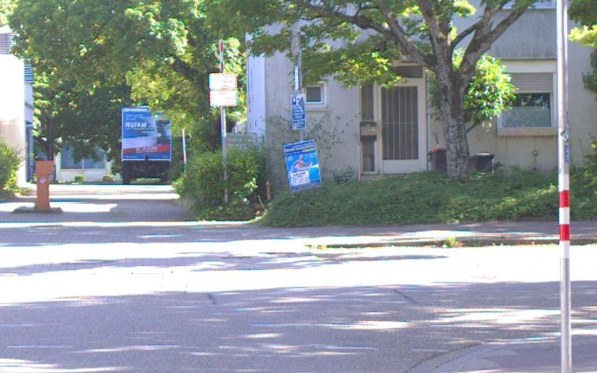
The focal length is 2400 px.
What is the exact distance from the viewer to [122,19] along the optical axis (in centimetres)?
7949

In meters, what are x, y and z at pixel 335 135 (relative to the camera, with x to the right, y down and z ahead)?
(0.80, -1.10, 51.89)

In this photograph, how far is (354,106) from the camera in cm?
5204

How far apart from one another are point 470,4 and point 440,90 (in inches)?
313

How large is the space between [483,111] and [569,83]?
30.1 ft

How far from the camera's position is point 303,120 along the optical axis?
5188 cm

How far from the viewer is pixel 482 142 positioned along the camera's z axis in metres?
43.5

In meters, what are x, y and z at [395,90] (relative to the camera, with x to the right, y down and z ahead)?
(2.10, -2.08, 52.32)

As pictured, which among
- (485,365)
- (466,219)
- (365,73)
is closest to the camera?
(485,365)

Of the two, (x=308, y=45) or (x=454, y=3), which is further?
(x=308, y=45)

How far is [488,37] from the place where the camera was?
5214 cm

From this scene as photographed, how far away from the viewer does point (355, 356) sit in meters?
17.3

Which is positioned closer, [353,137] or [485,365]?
[485,365]

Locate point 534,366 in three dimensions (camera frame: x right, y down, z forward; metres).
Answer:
(1.62, 1.23, 16.60)

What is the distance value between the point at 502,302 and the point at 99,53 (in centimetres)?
5618

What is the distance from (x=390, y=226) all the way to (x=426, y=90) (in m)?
13.5

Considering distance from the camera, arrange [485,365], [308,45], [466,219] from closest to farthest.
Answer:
[485,365]
[466,219]
[308,45]

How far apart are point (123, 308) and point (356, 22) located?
25.2m

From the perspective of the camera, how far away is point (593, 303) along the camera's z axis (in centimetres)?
2294

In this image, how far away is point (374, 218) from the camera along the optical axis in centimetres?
4105

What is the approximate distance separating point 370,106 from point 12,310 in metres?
30.5

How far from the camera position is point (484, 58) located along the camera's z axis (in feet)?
143

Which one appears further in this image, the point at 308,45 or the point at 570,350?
the point at 308,45
